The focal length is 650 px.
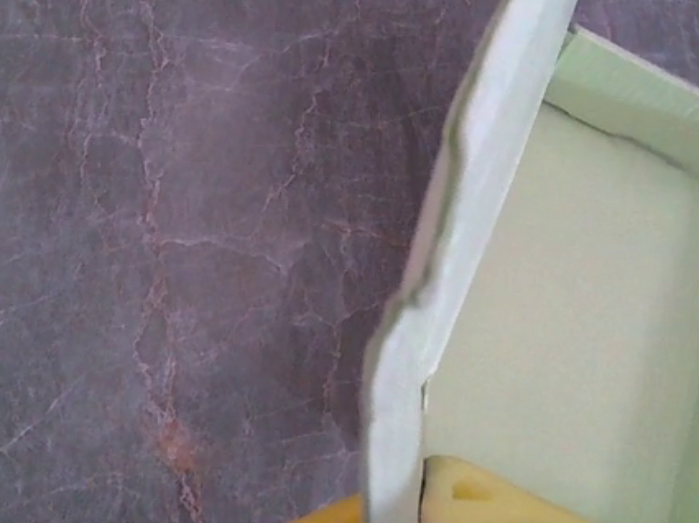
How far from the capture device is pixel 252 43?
22.7cm

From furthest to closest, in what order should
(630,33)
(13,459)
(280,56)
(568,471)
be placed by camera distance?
(630,33), (280,56), (568,471), (13,459)

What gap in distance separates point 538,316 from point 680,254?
0.064 metres

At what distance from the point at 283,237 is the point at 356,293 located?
3.0cm

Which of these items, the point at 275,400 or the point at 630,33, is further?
the point at 630,33

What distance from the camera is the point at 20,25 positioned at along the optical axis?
213 millimetres

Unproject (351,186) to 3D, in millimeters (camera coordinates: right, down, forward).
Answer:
(1, -26, 223)

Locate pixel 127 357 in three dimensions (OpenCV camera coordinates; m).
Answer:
(-0.065, 0.029, 0.198)

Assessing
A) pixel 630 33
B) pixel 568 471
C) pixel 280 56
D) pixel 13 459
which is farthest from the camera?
pixel 630 33

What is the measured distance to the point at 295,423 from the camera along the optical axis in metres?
0.203

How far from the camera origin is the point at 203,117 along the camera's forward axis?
0.218 m

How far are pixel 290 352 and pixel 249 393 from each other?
1.8 cm

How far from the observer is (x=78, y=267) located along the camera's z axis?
20.1cm

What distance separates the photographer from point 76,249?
202 mm

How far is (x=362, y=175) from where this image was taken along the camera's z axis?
22.5 centimetres

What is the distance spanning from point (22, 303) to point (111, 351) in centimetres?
2.8

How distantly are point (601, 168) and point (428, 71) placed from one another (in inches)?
2.91

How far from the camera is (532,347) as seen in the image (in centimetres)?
21.5

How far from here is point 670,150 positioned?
0.764 ft

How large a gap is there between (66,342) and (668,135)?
0.214 meters

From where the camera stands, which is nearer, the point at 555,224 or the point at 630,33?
the point at 555,224

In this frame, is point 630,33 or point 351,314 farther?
point 630,33

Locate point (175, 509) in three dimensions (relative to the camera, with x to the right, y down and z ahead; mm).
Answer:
(-50, 71, 191)
